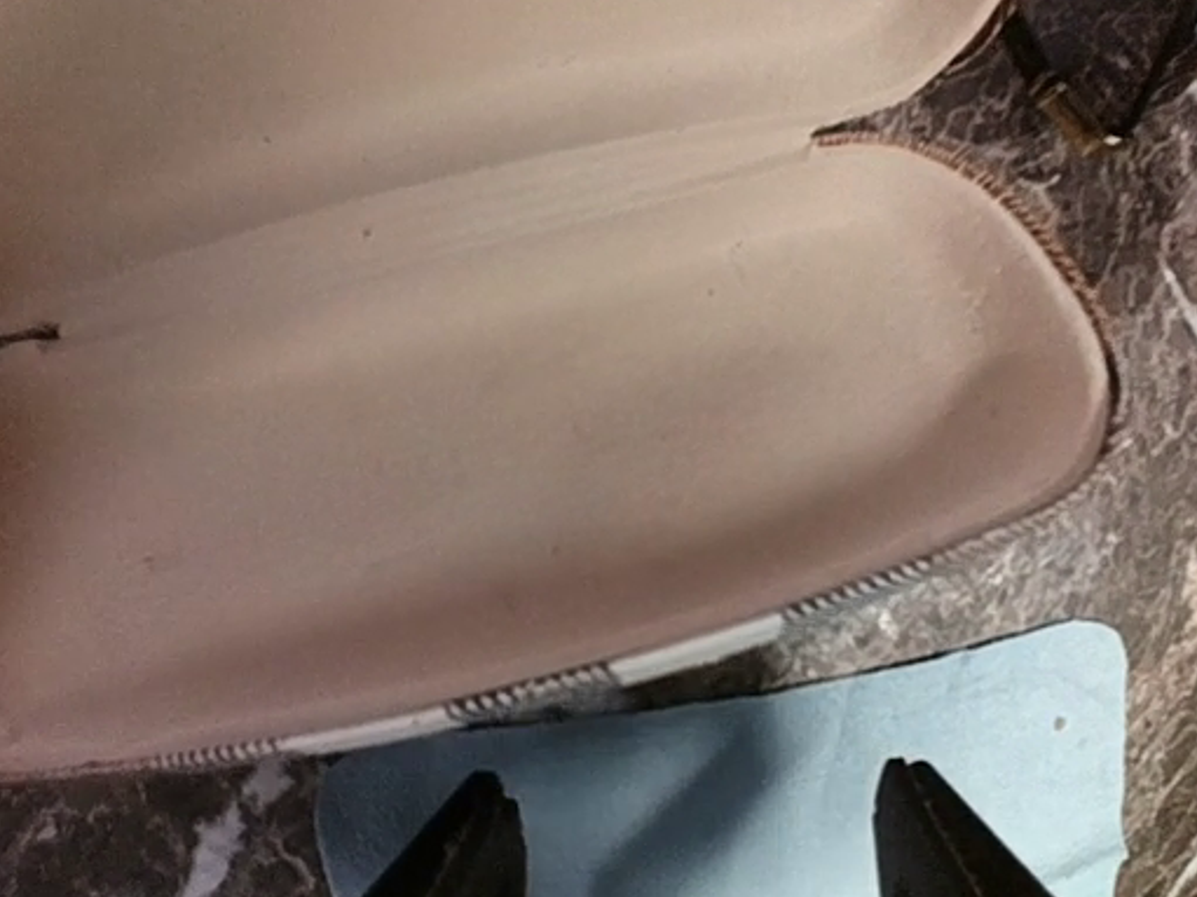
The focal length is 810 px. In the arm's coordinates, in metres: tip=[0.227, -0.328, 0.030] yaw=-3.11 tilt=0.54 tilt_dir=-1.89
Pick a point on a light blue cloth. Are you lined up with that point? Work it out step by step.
Light blue cloth: at (710, 820)
Going straight down, the gripper lands at: (677, 757)
Gap right in the picture: about 0.005 m
Gap up in the picture: about -0.012 m
Picture right, in the arm's axes = (cos(yaw), sin(yaw)) = (cos(-3.11), sin(-3.11)) = (-1.000, -0.032)
Picture up, in the arm's axes = (-sin(yaw), cos(yaw)) = (0.032, -1.000)
Move = gap right * picture right + gap up * picture up = 0.005 * (-1.000, -0.032) + (-0.012) * (0.032, -1.000) = (-0.005, 0.012) m
New position = tip + move = (0.227, -0.328) + (-0.005, 0.012) = (0.222, -0.316) m
Distance to move = sqrt((-0.005)^2 + 0.012^2) = 0.013 m
Lined up (within 0.02 m)? 0.013 < 0.02, so yes
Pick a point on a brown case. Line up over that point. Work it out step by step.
Brown case: at (493, 371)
Going straight down, the gripper lands at: (677, 757)
Gap right in the picture: about -0.025 m
Gap up in the picture: about 0.056 m
Picture right, in the arm's axes = (cos(yaw), sin(yaw)) = (cos(-3.11), sin(-3.11)) = (-1.000, -0.032)
Picture up, in the arm's axes = (-sin(yaw), cos(yaw)) = (0.032, -1.000)
Move = gap right * picture right + gap up * picture up = -0.025 * (-1.000, -0.032) + 0.056 * (0.032, -1.000) = (0.027, -0.055) m
New position = tip + move = (0.227, -0.328) + (0.027, -0.055) = (0.254, -0.383) m
Distance to move = sqrt(0.027^2 + (-0.055)^2) = 0.061 m
Lined up already (within 0.02 m)? 0.061 >= 0.02, so no
